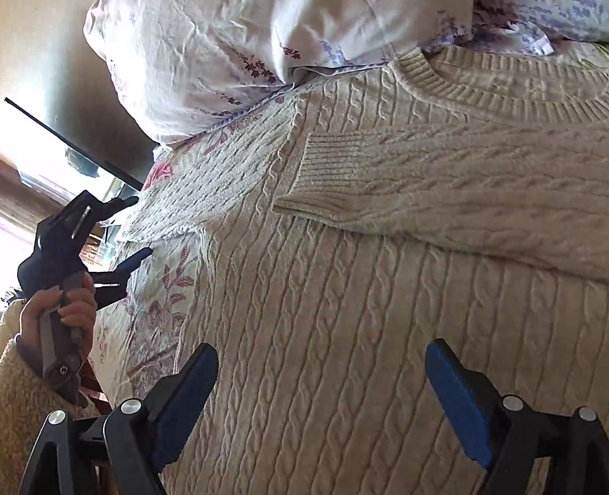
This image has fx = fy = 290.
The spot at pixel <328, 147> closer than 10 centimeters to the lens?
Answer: no
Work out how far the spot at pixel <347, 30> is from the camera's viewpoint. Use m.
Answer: Around 0.203 meters.
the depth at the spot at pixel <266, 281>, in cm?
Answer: Estimated at 19.3 centimeters.
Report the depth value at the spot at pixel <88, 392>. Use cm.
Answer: Maybe 62.6 centimeters.
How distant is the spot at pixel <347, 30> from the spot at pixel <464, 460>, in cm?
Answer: Best guess: 30.6 centimeters.
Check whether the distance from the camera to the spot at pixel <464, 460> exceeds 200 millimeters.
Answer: no
